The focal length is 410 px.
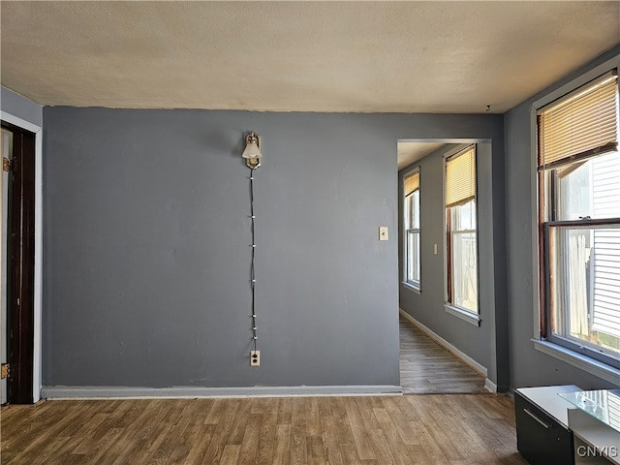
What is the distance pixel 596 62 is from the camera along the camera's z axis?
7.93 ft

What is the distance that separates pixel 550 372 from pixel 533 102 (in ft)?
6.32

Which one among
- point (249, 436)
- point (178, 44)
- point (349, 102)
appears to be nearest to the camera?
point (178, 44)

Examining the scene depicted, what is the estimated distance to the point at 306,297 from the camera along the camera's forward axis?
3391mm

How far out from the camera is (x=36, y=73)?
2629 millimetres

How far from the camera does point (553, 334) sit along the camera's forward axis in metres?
2.87

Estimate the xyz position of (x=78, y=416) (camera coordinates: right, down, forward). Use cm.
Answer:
(-166, 132, 296)

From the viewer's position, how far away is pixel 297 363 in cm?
336

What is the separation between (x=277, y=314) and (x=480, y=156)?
239 centimetres

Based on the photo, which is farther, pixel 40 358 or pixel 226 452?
pixel 40 358

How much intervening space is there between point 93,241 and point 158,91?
1.33m

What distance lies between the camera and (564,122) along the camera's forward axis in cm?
273

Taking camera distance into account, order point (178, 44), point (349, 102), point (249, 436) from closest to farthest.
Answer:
point (178, 44) < point (249, 436) < point (349, 102)

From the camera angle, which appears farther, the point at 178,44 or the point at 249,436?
the point at 249,436

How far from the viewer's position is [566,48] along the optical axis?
2283mm

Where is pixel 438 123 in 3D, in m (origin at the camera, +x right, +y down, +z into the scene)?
(1.09, -0.92, 3.48)

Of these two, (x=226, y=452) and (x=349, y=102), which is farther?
(x=349, y=102)

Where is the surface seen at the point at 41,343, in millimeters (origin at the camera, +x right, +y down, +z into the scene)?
(-2139, 882, 3273)

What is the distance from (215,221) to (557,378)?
2.72m

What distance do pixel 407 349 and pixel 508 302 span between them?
165 cm

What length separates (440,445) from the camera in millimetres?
2541

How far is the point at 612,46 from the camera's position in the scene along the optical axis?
228cm

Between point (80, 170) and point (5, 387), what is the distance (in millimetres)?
1757
